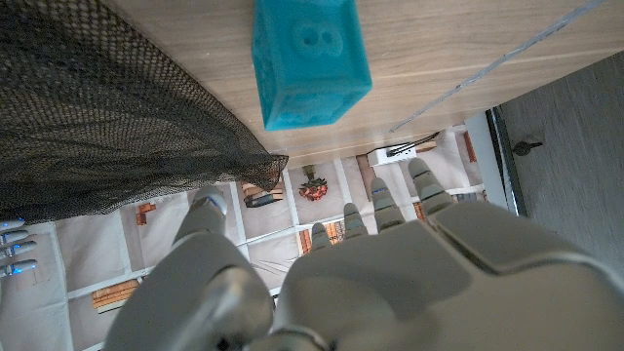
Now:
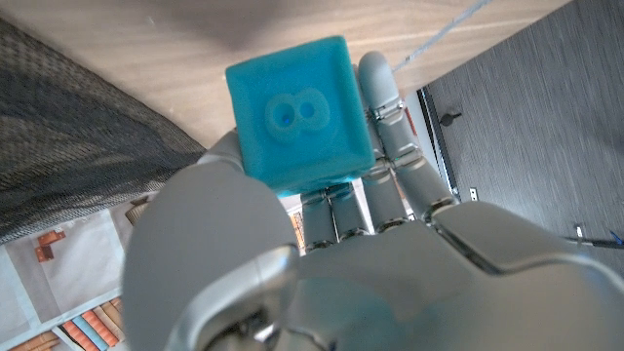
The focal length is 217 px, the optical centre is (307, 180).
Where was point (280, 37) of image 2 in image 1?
hidden
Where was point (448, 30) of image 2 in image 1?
[502, 63]
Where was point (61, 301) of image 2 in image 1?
[146, 258]
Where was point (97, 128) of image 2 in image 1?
[204, 130]
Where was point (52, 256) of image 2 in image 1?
[145, 222]
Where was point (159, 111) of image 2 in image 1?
[242, 121]
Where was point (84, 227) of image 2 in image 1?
[169, 203]
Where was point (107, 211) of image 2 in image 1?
[185, 193]
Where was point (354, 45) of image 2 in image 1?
[400, 76]
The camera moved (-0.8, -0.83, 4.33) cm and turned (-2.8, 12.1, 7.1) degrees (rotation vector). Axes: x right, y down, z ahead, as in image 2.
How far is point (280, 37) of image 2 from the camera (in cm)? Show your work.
Match in image 1: hidden, so can't triangulate
Depth ≈ 15.8 cm
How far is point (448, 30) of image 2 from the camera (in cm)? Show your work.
Match in image 1: (502, 63)
Lens distortion: small, but non-square pixels can throw off triangulation
Depth ≈ 25.3 cm
